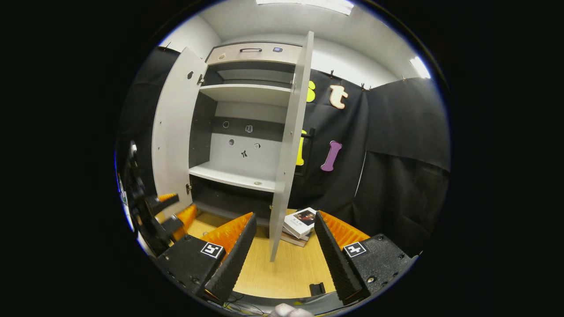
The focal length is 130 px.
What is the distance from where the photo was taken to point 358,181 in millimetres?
1147

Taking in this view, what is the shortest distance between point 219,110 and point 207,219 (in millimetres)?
734

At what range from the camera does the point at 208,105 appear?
577 mm

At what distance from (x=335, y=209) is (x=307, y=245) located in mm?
794

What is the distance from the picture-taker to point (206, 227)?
522 mm

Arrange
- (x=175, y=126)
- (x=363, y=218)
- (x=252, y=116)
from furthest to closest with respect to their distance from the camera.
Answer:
(x=363, y=218)
(x=252, y=116)
(x=175, y=126)

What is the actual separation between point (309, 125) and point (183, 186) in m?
1.018

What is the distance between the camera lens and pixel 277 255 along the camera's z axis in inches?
18.65

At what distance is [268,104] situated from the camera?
0.664 m

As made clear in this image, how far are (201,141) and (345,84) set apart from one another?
1363 millimetres

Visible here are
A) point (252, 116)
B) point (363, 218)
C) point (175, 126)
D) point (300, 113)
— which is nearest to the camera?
point (300, 113)

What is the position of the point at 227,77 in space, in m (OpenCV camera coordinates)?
(-0.331, -0.625, 0.538)

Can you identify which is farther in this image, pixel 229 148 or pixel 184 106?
pixel 229 148

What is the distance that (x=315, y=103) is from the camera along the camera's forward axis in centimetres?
98.4

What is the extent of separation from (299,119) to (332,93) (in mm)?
1061

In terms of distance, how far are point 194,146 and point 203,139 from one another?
0.301 ft

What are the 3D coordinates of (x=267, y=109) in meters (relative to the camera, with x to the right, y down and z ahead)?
(-0.086, -0.383, 0.687)

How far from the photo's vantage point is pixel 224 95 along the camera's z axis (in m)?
0.530

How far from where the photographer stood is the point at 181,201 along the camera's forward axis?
0.490 metres

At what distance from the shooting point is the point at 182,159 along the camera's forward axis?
1.611 ft

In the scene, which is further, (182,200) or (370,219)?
(370,219)

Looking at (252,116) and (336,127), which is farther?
(336,127)

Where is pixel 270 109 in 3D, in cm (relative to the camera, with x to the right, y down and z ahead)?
(-6.8, -38.2, 68.7)
